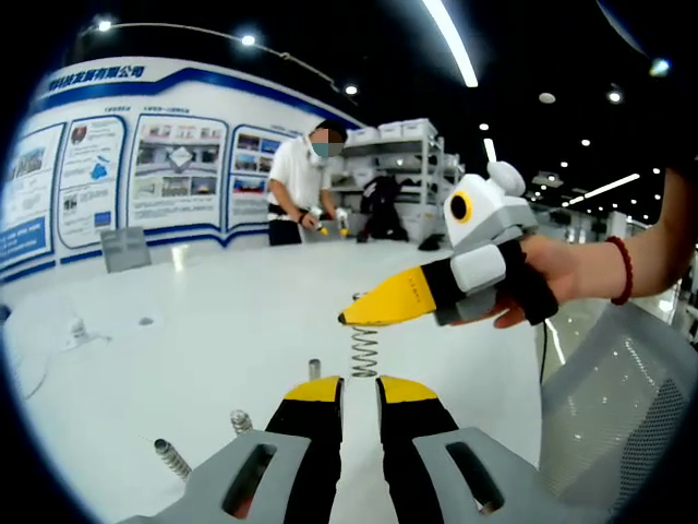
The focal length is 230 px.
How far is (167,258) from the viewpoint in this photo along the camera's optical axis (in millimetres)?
1577

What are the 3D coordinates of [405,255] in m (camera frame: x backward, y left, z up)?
(-1.175, -0.258, 0.061)

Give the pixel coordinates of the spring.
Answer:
(362, 350)

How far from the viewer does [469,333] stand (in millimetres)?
379

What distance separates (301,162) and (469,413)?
148.2 centimetres

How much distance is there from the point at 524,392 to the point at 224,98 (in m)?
2.720

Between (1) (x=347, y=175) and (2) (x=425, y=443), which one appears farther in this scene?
(1) (x=347, y=175)

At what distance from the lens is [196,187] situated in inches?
65.59

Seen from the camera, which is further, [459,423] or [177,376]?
[177,376]

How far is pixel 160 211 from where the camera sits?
1431 millimetres

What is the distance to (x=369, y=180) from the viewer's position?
2.597 metres

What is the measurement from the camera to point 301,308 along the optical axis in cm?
46.8

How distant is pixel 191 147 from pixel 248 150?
2.076 feet

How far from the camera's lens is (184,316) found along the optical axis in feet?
1.200

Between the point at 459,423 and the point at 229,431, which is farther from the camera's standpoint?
the point at 459,423

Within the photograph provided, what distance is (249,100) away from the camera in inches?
69.74

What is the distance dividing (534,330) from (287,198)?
136.9 centimetres

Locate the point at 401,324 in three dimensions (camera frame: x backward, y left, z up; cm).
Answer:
(-41.9, -8.8, -10.7)
